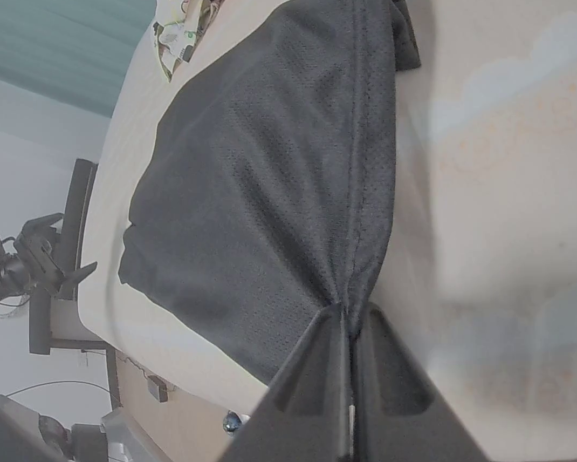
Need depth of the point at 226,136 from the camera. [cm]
12.8 cm
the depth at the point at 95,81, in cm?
196.2 cm
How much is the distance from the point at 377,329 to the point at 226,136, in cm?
10.4 cm
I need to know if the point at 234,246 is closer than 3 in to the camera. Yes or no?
no
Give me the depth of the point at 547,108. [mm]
55 mm
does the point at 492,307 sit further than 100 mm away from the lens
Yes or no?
no
